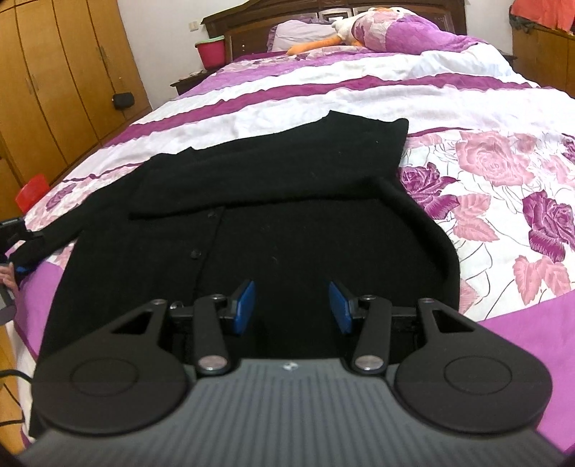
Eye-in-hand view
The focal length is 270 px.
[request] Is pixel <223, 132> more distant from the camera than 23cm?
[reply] yes
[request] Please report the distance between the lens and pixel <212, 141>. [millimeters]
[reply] Around 467mm.
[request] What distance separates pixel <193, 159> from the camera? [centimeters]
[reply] Approximately 40.5cm.
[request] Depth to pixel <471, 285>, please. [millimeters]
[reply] Estimated at 160mm.
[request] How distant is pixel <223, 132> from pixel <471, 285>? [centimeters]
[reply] Just about 46.5cm.
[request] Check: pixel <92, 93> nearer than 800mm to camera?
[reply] no
